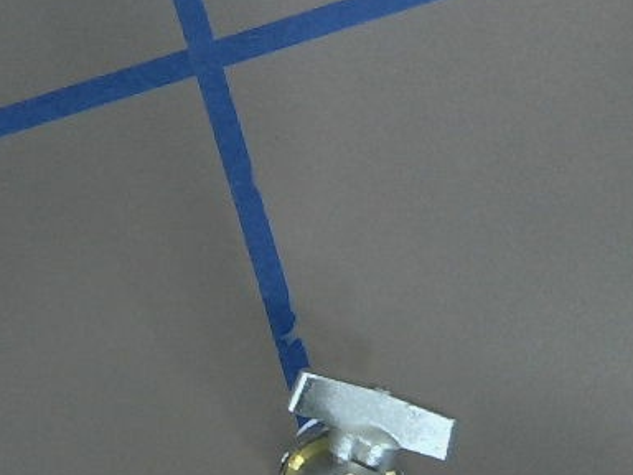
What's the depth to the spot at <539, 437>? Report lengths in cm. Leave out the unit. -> 27.8
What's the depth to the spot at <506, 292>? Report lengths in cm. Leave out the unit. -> 27.4
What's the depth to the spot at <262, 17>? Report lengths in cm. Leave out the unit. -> 26.5
